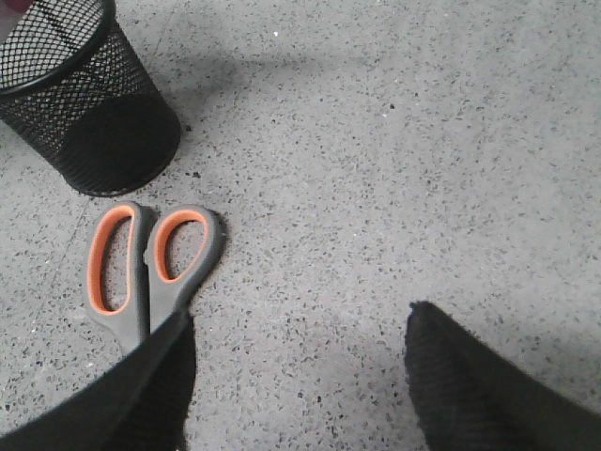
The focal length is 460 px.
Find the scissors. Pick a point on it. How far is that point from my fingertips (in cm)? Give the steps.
Where the fingertips would meet: at (306, 340), depth ≈ 11.7 cm
Scissors: at (157, 293), depth ≈ 24.0 cm
Forward = object depth - fingertip depth = 24.0 - 11.7 = 12.3 cm
Right of the fingertips ≈ -7.7 cm
Down from the fingertips ≈ 0.9 cm
Total distance = √(forward² + right² + down²) = √(12.3² + (-7.7)² + 0.9²) = 14.5 cm
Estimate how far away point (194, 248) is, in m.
0.261
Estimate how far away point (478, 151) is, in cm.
26.2
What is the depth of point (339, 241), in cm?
24.9
